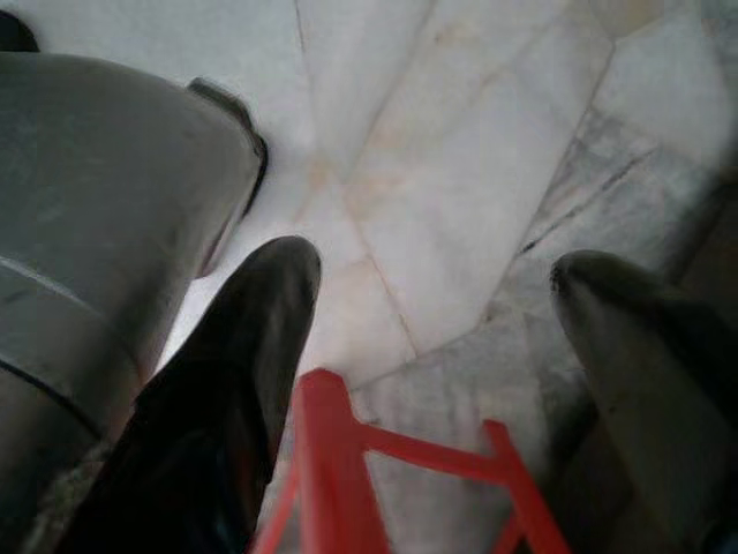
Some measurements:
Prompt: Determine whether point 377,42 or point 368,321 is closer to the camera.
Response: point 377,42

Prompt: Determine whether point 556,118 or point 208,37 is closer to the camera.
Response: point 208,37

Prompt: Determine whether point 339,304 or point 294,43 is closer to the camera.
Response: point 294,43

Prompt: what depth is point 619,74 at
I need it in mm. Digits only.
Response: 579

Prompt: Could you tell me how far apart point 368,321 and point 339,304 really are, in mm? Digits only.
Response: 49

